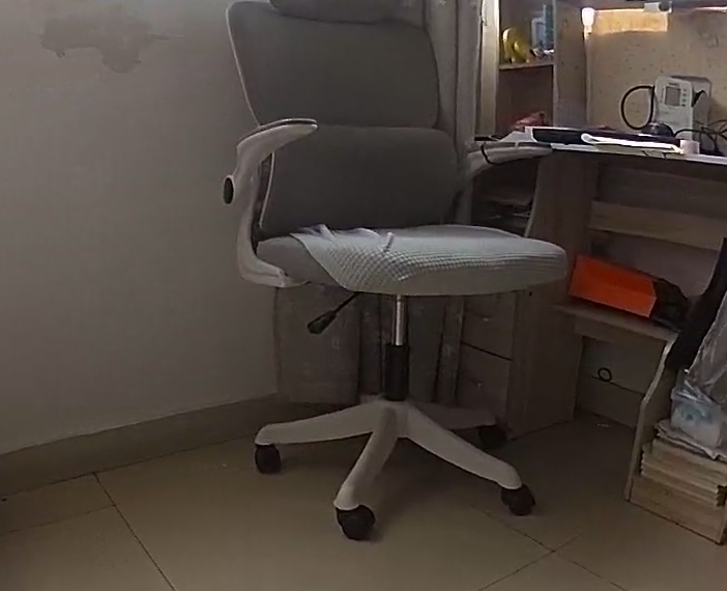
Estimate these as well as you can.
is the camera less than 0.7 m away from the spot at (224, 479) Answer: No
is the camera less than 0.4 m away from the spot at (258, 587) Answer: No
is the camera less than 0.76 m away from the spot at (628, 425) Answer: No
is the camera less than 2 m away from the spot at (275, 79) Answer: Yes
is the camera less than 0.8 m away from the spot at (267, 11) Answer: No
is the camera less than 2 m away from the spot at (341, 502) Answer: Yes
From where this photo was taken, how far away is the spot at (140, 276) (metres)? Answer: It's 1.29 m away.
